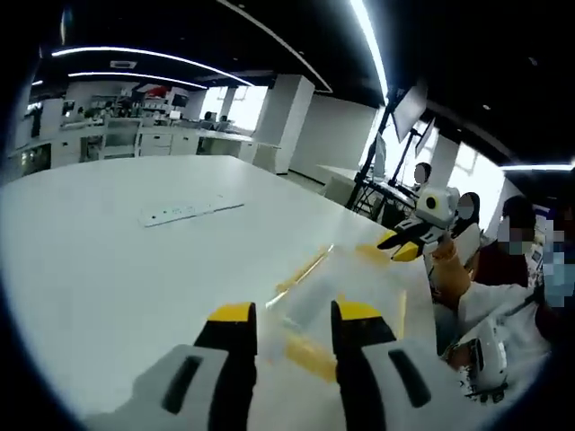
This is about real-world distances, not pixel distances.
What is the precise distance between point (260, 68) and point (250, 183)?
4.712 meters

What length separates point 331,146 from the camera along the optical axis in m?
4.626

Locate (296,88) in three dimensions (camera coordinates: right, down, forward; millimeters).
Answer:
(106, -2948, 3738)

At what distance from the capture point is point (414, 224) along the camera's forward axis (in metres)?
0.297

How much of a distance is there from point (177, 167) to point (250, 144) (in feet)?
8.873

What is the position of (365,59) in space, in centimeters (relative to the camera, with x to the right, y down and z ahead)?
(130.9, -275.0, 233.6)

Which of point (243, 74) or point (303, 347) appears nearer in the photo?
point (303, 347)

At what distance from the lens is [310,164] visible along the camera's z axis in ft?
16.394

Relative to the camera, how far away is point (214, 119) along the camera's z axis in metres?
4.014

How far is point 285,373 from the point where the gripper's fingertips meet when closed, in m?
0.099

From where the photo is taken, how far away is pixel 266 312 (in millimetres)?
198

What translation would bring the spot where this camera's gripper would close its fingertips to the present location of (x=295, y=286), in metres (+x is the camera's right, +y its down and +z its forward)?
(0.008, 0.051, 0.129)

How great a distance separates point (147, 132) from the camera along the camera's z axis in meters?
1.483

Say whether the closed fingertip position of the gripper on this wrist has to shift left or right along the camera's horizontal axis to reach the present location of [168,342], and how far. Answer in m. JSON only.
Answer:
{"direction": "left", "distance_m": 0.112}

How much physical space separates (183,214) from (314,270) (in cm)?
26.8

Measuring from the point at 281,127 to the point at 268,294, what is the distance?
4.463 m

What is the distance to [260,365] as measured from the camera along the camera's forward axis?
134 mm

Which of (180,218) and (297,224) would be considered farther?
(297,224)

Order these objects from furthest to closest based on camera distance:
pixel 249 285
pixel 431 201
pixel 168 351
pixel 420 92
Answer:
pixel 420 92 > pixel 431 201 > pixel 249 285 > pixel 168 351

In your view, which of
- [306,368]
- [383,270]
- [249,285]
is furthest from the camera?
[383,270]

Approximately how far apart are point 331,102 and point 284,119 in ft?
4.958

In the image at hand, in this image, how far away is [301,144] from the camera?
499.4cm

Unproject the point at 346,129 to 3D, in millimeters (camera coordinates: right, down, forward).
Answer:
(1401, -2167, 4375)

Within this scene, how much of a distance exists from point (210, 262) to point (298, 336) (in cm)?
15.4

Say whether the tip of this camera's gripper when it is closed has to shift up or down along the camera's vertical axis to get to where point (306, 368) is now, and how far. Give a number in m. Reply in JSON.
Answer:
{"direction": "down", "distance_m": 0.102}

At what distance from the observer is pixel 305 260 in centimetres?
32.2
